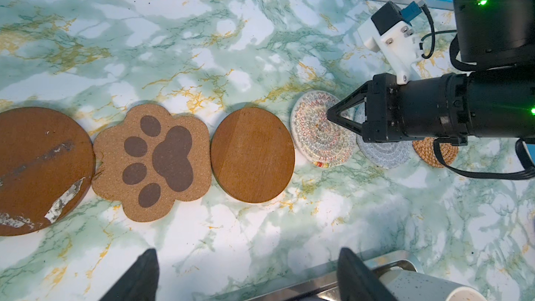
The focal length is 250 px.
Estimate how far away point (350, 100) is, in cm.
31.1
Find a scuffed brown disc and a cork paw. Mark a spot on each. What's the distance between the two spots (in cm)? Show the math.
Scuffed brown disc: at (22, 163), depth ≈ 23.4 cm
Cork paw: at (151, 151), depth ≈ 27.5 cm
Offset in the image plane ≈ 10.7 cm
Depth offset = 27.5 - 23.4 = 4.1 cm
Total distance = √(offset in the image plane² + depth offset²) = √(10.7² + 4.1²) = 11.5 cm
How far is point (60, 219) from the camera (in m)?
0.239
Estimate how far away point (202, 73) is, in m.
0.323
